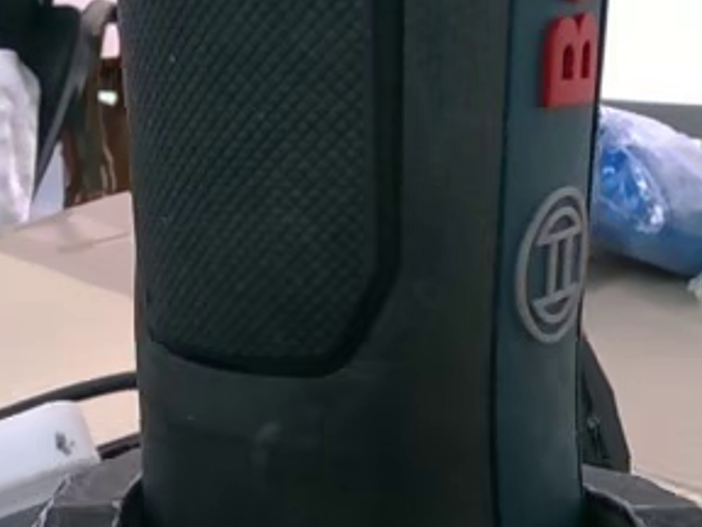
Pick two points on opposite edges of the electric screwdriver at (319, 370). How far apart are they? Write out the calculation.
Real size ≈ 3.4 cm
Opposite edges: (140, 370), (576, 370)
Size in pixels = 576 - 140 = 436 px
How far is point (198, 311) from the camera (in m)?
0.070
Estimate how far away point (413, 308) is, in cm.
6.4
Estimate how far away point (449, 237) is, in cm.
6.3
